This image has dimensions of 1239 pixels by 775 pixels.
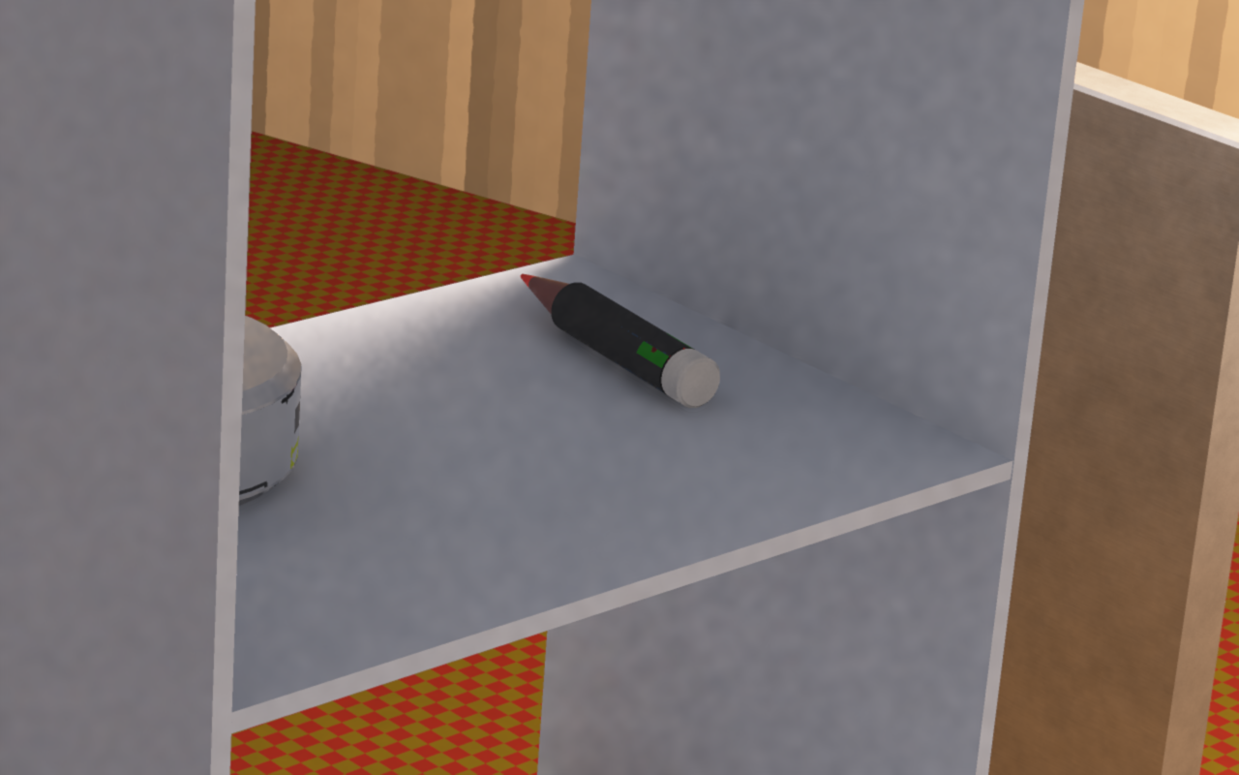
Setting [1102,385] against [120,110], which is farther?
[1102,385]

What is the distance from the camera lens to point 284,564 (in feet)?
3.233

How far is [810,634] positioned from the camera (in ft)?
3.845

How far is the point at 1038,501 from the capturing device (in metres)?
3.407

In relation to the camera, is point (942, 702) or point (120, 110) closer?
point (120, 110)

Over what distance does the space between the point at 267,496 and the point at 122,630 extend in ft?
0.359

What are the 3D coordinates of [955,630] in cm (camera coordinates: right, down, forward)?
(10.4, 7.5, 112.0)

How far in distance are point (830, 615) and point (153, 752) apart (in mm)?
303

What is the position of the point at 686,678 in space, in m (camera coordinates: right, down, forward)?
(0.023, 0.098, 1.225)

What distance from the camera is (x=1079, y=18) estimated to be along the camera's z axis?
103.7 cm

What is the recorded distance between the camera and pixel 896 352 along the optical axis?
43.88 inches

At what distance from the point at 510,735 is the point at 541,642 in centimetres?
20.9

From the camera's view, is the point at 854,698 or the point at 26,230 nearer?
the point at 26,230

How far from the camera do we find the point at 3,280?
0.933 m

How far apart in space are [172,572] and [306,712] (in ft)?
8.853

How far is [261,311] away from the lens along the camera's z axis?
4551 millimetres

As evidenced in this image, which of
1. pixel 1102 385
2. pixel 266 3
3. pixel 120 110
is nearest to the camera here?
pixel 120 110

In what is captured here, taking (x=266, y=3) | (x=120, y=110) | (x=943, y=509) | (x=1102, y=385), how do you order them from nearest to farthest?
(x=120, y=110), (x=943, y=509), (x=1102, y=385), (x=266, y=3)

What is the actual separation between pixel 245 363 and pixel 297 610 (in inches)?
3.68

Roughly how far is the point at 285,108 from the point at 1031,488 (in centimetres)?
199.8

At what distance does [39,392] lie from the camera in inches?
36.65

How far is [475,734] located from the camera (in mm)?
3559

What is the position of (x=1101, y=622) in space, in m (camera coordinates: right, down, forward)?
(0.450, 0.219, 3.380)
